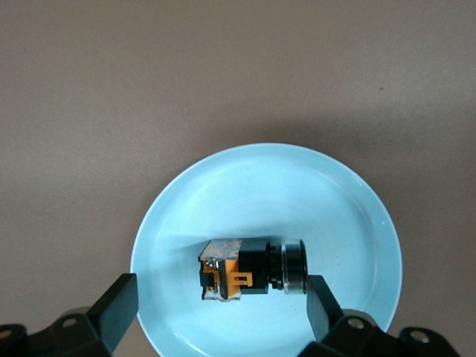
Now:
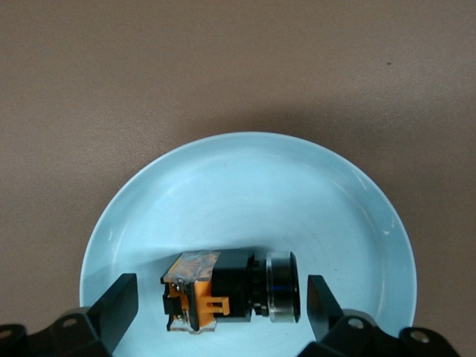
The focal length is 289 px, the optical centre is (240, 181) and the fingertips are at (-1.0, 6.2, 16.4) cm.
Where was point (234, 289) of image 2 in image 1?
[256, 267]
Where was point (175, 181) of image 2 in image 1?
[206, 182]
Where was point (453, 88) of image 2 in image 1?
[434, 108]
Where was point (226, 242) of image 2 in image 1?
[247, 231]
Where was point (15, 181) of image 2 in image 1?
[77, 179]
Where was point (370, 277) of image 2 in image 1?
[364, 264]
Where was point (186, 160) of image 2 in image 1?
[215, 165]
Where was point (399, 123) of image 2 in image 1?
[390, 137]
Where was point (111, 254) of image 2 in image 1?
[154, 241]
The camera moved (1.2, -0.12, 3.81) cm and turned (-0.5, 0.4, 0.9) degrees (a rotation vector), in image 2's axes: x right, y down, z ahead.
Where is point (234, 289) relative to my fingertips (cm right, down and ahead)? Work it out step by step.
Match in image 1: (256, 267)
Lens distortion: small
With the camera's turn undone = (256, 267) rotated by (0.5, -0.4, -0.9) degrees = (255, 264)
Shift in y = 264 - 289 = -25 px
Pixels from centre = 264 - 181 = 83 px
Depth = (focal length * move down - pixels from centre * move ahead) / shift = (289 * (-0.12) - 83 * 3.81) / (-25) = (-34.68 - 316.23) / (-25) = -350.91 / (-25) = 14.0 cm
Right of the camera = (x - centre x) * depth / focal length = (234 - 240) * 14.0 / 289 = -0.3 cm
Down from the camera = (y - centre y) * depth / focal length = (289 - 181) * 14.0 / 289 = 5.2 cm
From the fingertips = (right, down, depth) - fingertips = (-0.3, 5.2, 14.0) - (-1.0, 6.2, 16.4) = (0.7, -1.0, -2.4) cm
Between the fingers? maybe
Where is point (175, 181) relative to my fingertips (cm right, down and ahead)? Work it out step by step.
Match in image 1: (206, 182)
Lens distortion: small
With the camera's turn undone = (206, 182) rotated by (0.5, -0.4, -0.9) degrees = (204, 180)
Shift in x = 204 - 175 = 29 px
Pixels from centre = 204 - 240 = -36 px
Depth = (focal length * move right - pixels from centre * move ahead) / shift = (289 * 1.2 - (-36) * 3.81) / 29 = (346.8 - (-137.16)) / 29 = 483.96 / 29 = 16.7 cm
Right of the camera = (x - centre x) * depth / focal length = (175 - 240) * 16.7 / 289 = -3.8 cm
Down from the camera = (y - centre y) * depth / focal length = (181 - 181) * 16.7 / 289 = 0.0 cm
From the fingertips = (right, down, depth) - fingertips = (-3.8, 0.0, 16.7) - (-1.0, 6.2, 16.4) = (-2.8, -6.2, 0.3) cm
Between the fingers? no
